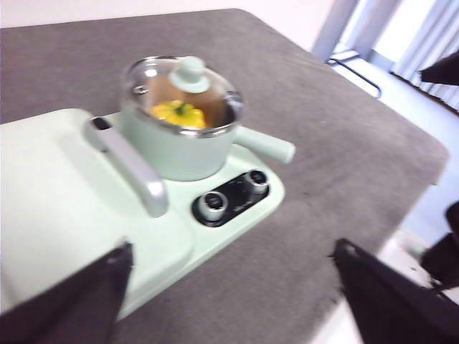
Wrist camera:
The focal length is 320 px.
Input: Someone told to hand over the right one of the lid and the handle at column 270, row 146, as seen in this photo, gives the lid. Was that wrong?
Output: yes
Input: Suppose the lid gets towed away from the handle. Which side of the lid is at the back, left or right?
Output: right
